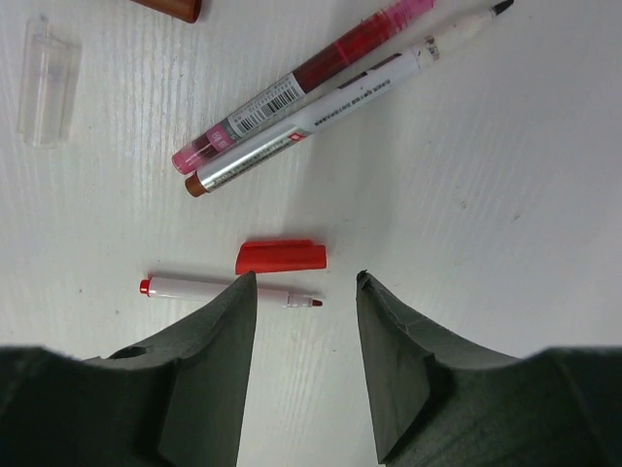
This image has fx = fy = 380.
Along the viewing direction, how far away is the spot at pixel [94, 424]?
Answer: Its depth is about 42 millimeters.
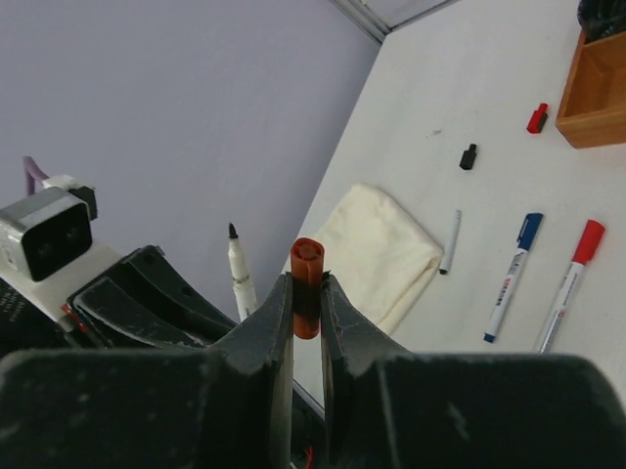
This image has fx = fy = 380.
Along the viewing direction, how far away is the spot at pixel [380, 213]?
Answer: Its depth is about 566 millimeters.
